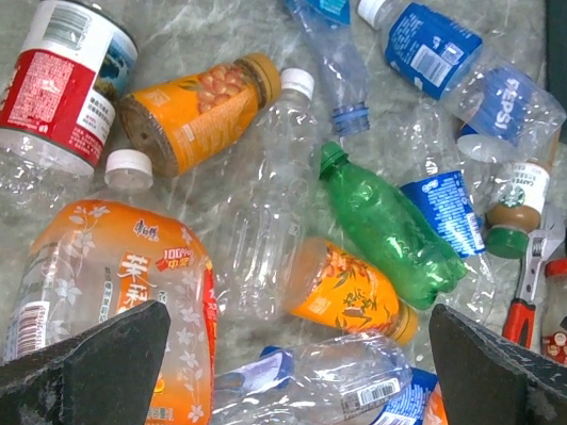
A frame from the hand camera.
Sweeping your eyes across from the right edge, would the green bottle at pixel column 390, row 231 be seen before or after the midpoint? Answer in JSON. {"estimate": "before"}
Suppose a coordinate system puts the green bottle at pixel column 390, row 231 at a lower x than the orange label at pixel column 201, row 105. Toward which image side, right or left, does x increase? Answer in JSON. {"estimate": "left"}
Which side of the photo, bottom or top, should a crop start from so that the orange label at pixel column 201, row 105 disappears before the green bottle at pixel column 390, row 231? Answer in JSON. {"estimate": "top"}
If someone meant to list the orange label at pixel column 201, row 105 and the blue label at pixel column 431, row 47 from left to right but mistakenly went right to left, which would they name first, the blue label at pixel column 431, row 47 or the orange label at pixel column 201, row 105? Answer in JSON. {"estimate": "the blue label"}
